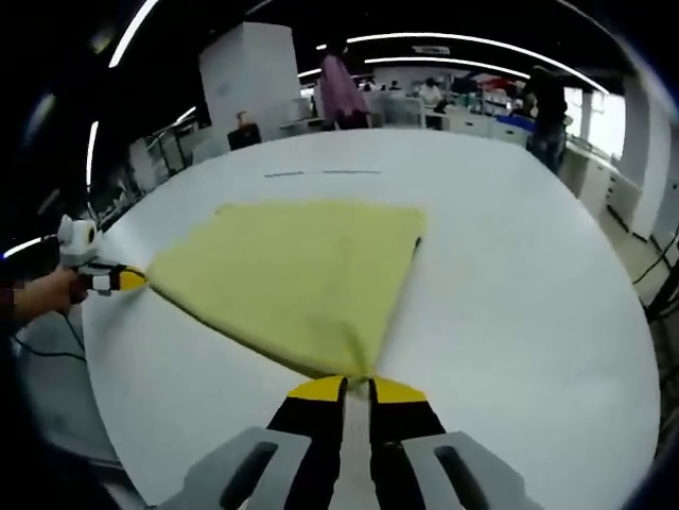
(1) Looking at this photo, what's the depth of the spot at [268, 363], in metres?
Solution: Approximately 0.149 metres
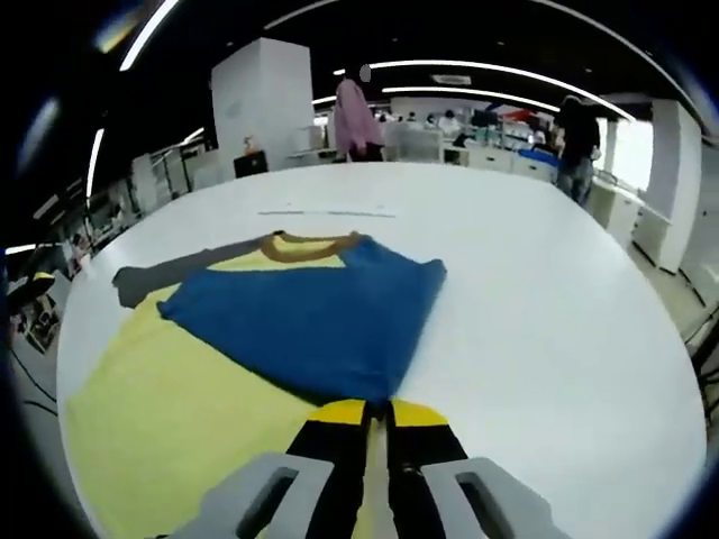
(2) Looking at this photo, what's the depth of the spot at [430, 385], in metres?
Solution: Approximately 0.133 metres
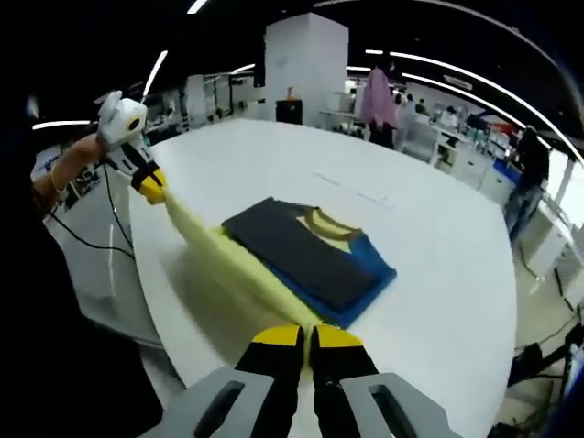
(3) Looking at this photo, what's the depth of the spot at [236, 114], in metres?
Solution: Approximately 4.518 metres
